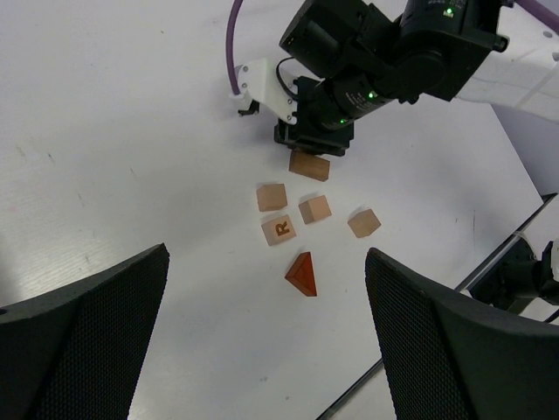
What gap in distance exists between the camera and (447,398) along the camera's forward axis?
2.95 inches

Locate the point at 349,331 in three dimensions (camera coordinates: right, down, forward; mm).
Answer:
(101, 167, 480)

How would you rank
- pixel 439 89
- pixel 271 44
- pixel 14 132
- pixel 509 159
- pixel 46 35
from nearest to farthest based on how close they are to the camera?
1. pixel 439 89
2. pixel 14 132
3. pixel 46 35
4. pixel 271 44
5. pixel 509 159

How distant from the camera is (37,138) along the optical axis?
14.90 inches

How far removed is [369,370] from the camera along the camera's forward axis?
0.484m

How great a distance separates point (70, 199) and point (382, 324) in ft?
1.229

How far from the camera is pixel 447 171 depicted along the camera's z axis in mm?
633

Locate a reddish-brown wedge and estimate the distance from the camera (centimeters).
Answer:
[303, 274], 44.1 centimeters

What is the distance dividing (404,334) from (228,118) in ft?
1.398

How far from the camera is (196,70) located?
474 millimetres

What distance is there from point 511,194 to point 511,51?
552 millimetres

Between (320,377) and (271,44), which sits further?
(271,44)

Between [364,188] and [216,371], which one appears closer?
[216,371]

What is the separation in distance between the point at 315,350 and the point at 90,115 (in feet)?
1.345

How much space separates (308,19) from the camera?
0.935 ft

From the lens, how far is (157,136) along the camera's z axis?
0.433 m

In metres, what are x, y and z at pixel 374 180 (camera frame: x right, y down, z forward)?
(0.157, -0.051, 0.558)

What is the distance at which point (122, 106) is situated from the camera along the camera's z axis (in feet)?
1.389
